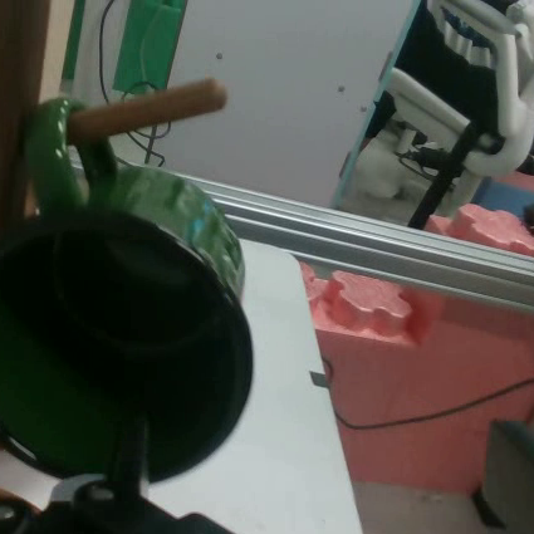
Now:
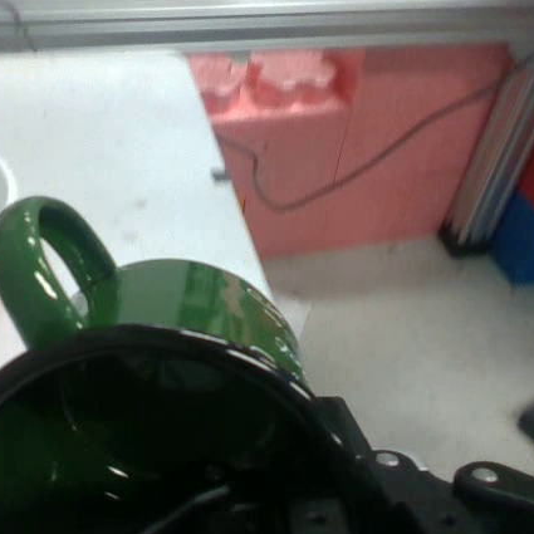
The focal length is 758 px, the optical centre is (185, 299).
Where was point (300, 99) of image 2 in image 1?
[372, 327]
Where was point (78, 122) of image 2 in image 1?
hidden
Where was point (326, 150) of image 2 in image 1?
[384, 381]
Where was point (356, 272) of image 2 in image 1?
[385, 511]
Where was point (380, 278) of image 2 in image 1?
[409, 525]
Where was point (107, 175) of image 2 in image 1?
hidden
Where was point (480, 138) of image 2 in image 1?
out of view
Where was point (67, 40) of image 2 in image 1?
hidden
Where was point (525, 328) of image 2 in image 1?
out of view
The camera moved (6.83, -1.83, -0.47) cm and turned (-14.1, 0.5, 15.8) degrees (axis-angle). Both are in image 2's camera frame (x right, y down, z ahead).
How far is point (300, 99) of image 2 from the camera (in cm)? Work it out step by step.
In image 1: (372, 327)
Lens distortion: small
Corrected for the turn = (372, 327) rotated by (14.1, -0.5, -15.8) degrees = (345, 87)
Disparity in x = 345 - 300 = 45 px
Pixels from centre = 345 - 185 = 160 px
Depth = (focal length × move right - pixels from centre × move ahead) / disparity = (758 × 6.83 - 160 × (-0.47)) / 45 = (5177.14 - (-75.2)) / 45 = 5252.34 / 45 = 116.7 cm
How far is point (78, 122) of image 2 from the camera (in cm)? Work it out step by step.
In image 1: hidden, so can't triangulate
Estimated depth ≈ 67.7 cm
